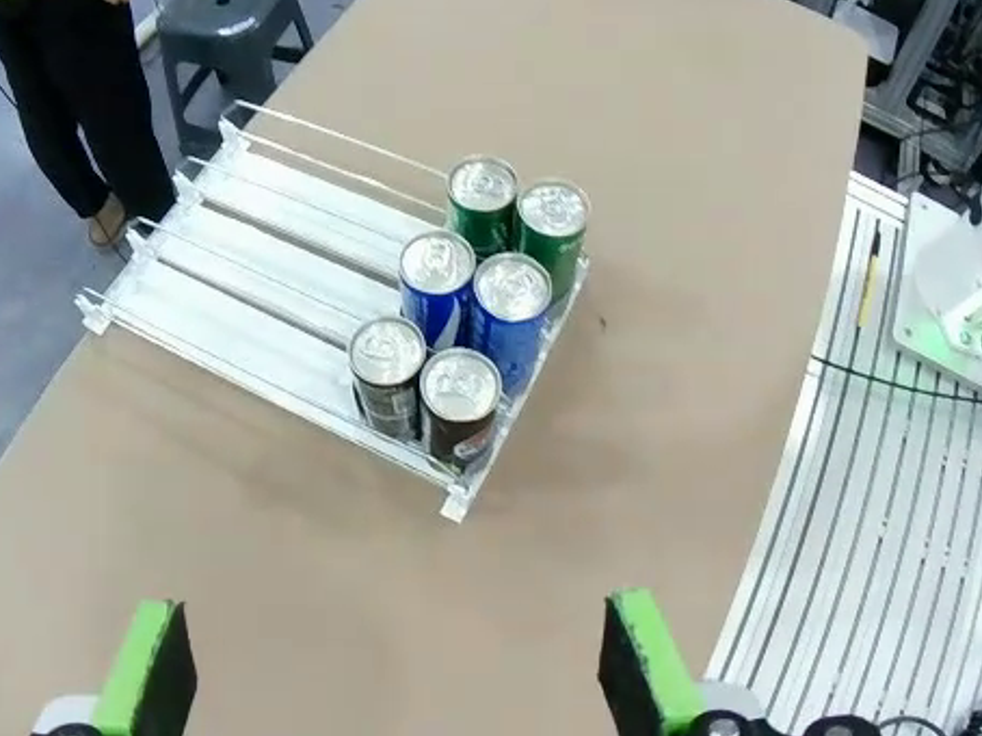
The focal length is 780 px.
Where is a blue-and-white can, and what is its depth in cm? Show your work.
Pixel: (435, 258)
Endpoints: (401, 290), (470, 290)
Apparent size = 470 − 401 = 69 px
True size ≈ 4.6 cm
Depth = focal length × true size / apparent size = 780 × 4.6 / 69 = 52.0 cm
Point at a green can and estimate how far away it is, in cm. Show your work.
Pixel: (552, 208)
Endpoints: (518, 240), (582, 240)
Apparent size = 582 − 518 = 64 px
True size ≈ 4.6 cm
Depth = focal length × true size / apparent size = 780 × 4.6 / 64 = 56.1 cm
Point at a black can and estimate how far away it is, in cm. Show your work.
Pixel: (461, 384)
Endpoints: (425, 409), (496, 409)
Apparent size = 496 − 425 = 71 px
True size ≈ 4.6 cm
Depth = focal length × true size / apparent size = 780 × 4.6 / 71 = 50.5 cm
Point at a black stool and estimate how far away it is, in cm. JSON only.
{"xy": [226, 24], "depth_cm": 152.9}
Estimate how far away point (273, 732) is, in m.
0.521
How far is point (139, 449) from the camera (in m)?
0.622
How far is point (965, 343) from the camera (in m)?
0.742
